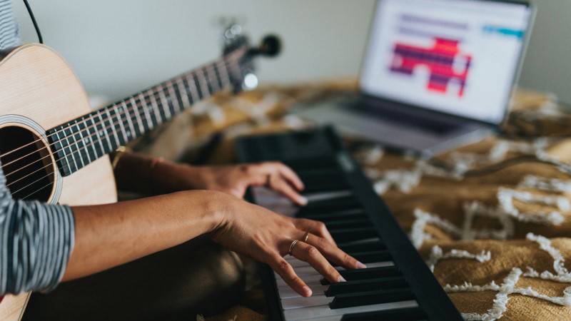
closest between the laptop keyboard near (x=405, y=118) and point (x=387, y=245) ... Point (x=387, y=245).
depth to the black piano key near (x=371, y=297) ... 83.4 centimeters.
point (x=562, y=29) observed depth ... 139.5 centimeters.
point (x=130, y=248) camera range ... 79.2 centimeters.
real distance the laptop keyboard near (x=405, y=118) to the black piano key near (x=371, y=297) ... 66.9 centimeters.
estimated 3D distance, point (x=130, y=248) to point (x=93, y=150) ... 20.5 centimeters.
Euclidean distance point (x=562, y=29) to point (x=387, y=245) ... 70.0 centimeters.
